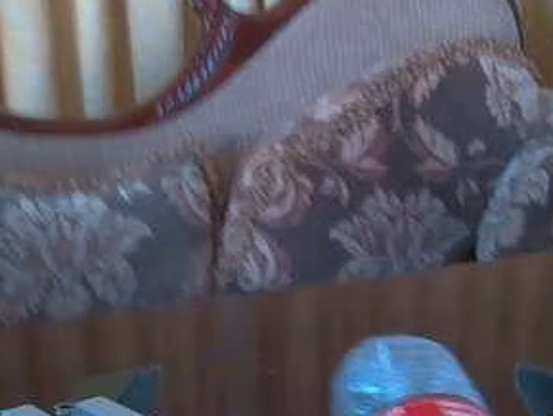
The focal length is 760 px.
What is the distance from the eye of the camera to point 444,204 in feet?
5.070

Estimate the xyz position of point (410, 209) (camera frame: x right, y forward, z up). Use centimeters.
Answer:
(27.2, 152.4, -0.4)

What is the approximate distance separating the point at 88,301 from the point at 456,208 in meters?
0.751

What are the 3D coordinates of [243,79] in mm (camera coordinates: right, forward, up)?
(-71, 1683, 286)

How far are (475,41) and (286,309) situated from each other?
4.023 ft

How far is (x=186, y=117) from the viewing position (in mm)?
1665

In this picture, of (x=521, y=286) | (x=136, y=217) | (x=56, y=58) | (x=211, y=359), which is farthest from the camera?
(x=56, y=58)

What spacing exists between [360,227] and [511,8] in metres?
0.741

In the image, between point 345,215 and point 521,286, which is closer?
point 521,286

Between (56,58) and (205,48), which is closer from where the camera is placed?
(205,48)

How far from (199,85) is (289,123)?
250 mm

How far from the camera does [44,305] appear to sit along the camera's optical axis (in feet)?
4.433

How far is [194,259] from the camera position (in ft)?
4.828

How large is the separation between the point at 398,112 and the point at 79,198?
650mm

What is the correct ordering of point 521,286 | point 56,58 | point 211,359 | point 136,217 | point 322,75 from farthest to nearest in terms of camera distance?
point 56,58
point 322,75
point 136,217
point 521,286
point 211,359

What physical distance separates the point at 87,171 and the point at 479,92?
32.09 inches

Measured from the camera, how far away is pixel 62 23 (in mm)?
2058

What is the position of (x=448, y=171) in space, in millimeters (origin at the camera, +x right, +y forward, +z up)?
(357, 1549, 75)

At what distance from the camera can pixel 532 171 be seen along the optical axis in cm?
142.9

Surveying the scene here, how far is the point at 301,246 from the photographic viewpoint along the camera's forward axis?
4.792 feet

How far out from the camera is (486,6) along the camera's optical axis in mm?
1765

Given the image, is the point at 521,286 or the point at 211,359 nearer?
the point at 211,359

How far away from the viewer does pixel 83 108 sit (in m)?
2.149
